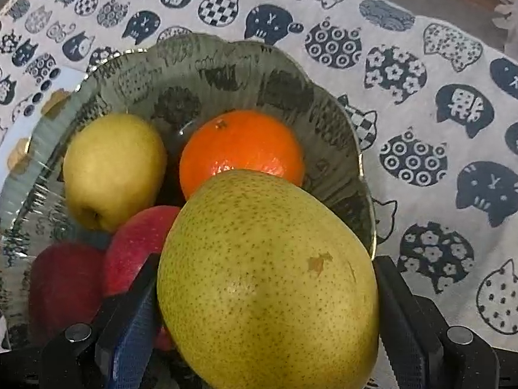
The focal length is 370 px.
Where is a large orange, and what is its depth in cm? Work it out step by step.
Position in the image: (256, 141)
Opposite edges: (180, 158), (298, 144)
Apparent size = √((298 - 180)² + (158 - 144)²) = 119 px
Actual size ≈ 6.3 cm
Distance = focal length × actual size / apparent size = 370 × 6.3 / 119 = 19.6 cm
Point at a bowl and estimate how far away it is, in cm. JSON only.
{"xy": [181, 82], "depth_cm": 27.1}
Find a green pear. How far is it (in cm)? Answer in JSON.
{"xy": [266, 288], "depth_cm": 7.8}
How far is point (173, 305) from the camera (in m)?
0.088
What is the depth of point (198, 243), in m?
0.090
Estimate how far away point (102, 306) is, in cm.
8.5
